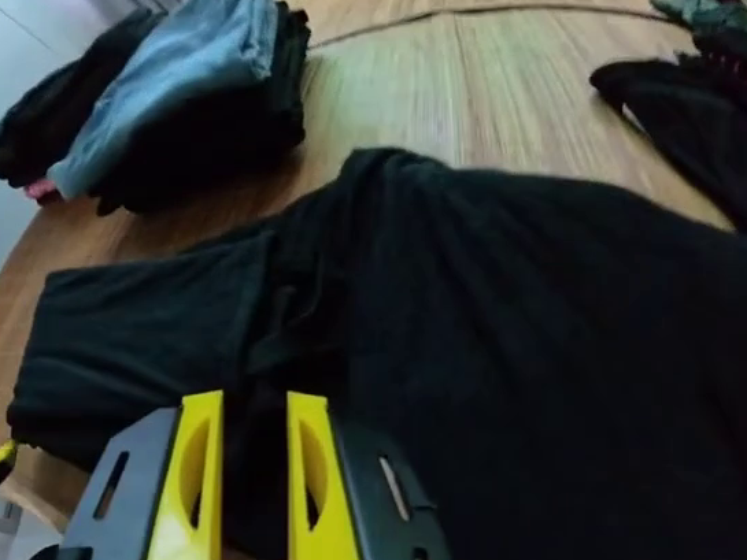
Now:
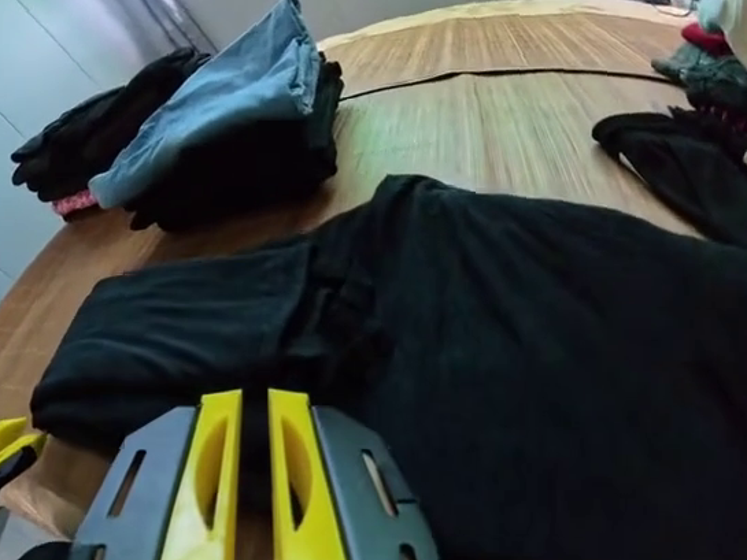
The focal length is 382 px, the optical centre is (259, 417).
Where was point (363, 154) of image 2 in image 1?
[334, 111]
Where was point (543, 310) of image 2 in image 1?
[532, 318]
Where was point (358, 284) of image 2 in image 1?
[325, 283]
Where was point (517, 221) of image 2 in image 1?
[504, 202]
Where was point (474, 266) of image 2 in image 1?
[454, 262]
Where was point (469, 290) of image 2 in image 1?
[447, 293]
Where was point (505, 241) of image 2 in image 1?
[489, 230]
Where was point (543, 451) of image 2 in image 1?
[521, 490]
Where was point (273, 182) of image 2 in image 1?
[238, 155]
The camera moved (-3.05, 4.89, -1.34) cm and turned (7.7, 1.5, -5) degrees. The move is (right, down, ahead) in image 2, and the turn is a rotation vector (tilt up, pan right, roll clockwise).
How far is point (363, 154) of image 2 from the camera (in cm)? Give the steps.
Same point in image 1: (334, 111)
Lens distortion: too large to triangulate
Estimated depth ≈ 46.3 cm
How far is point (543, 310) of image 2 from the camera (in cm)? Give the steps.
Same point in image 1: (532, 318)
Lens distortion: too large to triangulate
Estimated depth ≈ 19.2 cm
